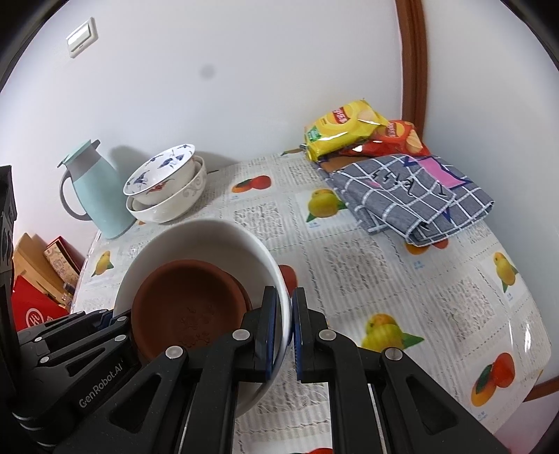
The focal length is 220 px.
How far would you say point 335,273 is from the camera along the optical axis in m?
0.28

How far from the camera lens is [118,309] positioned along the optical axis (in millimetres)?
108

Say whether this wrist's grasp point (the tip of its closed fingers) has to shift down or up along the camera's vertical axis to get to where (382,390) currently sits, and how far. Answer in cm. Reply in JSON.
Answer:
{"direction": "down", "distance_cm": 1.7}

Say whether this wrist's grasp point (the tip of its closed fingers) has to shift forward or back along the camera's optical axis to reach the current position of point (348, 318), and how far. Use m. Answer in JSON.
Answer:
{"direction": "forward", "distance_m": 0.104}

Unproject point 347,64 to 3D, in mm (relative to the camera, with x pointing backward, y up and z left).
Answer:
(-392, 437, -159)

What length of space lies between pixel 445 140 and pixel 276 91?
0.47 meters

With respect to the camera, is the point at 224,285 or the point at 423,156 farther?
the point at 423,156

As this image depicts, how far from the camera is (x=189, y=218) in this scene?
396 mm

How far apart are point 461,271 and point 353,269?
0.17 metres

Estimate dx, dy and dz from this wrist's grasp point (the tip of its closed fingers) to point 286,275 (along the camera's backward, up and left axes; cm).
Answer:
(-15.6, -1.3, -0.2)

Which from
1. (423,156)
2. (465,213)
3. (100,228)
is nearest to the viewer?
(465,213)

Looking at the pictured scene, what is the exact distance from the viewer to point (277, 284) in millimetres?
103

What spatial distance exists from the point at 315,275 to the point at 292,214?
0.398 feet

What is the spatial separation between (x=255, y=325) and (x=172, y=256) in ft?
0.29

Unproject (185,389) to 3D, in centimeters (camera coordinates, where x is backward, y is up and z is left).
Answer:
(-5.8, -5.5, 3.6)

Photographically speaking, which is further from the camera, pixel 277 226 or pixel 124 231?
pixel 124 231

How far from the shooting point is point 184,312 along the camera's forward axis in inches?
4.99

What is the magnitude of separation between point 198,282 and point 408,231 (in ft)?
0.75

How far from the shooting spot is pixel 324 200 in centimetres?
36.3

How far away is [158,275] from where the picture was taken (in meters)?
0.12

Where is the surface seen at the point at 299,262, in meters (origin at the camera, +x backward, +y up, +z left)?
(-0.295, -0.033, -0.021)

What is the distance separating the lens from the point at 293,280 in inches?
10.95

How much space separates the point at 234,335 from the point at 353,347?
0.05 m

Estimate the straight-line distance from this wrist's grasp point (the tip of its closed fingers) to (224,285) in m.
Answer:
0.04

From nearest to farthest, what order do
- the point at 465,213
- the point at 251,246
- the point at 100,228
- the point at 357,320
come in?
the point at 251,246 < the point at 357,320 < the point at 465,213 < the point at 100,228

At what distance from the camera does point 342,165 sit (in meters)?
0.42
